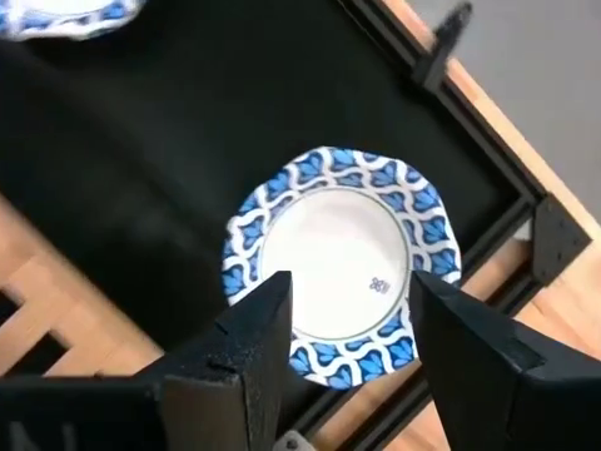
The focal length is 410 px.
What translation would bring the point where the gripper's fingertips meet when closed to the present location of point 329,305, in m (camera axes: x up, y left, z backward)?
(-0.050, -0.009, -0.240)

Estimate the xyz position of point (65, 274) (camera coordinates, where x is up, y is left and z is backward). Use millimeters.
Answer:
(-22, 103, -183)

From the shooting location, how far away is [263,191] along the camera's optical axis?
300 mm

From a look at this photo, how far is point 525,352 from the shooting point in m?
0.062

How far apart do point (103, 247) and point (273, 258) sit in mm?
140

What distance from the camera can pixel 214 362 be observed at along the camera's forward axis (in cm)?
6.2

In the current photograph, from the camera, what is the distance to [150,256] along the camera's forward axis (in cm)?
34.3

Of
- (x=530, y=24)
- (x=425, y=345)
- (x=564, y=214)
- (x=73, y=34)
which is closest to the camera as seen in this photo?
(x=425, y=345)

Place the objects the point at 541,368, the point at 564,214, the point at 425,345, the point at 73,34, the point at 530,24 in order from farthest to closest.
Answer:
1. the point at 530,24
2. the point at 564,214
3. the point at 73,34
4. the point at 425,345
5. the point at 541,368

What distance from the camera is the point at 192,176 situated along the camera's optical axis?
1.123 feet

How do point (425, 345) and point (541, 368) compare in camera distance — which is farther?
point (425, 345)

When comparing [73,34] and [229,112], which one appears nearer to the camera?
[73,34]

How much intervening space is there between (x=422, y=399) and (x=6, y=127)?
1.340 ft

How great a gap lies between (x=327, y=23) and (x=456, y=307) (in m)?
0.325

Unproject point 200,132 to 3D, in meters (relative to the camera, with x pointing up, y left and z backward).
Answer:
(0.077, 0.082, -0.341)

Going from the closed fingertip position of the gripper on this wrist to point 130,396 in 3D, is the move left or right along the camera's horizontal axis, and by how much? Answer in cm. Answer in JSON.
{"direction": "left", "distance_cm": 3.1}

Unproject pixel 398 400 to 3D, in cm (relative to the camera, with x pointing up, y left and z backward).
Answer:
(-15.3, -8.6, -35.1)

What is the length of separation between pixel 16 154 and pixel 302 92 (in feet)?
0.774

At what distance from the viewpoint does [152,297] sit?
345 mm

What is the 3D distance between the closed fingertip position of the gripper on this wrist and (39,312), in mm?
147

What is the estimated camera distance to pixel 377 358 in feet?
1.050

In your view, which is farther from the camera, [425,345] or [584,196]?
[584,196]

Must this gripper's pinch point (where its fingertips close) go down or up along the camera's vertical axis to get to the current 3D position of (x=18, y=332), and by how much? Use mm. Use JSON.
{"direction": "down", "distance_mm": 27}

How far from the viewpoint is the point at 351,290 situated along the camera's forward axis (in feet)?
1.149

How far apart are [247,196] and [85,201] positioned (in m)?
0.131

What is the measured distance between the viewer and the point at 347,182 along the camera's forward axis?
1.080 ft

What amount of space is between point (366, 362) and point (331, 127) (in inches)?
7.72
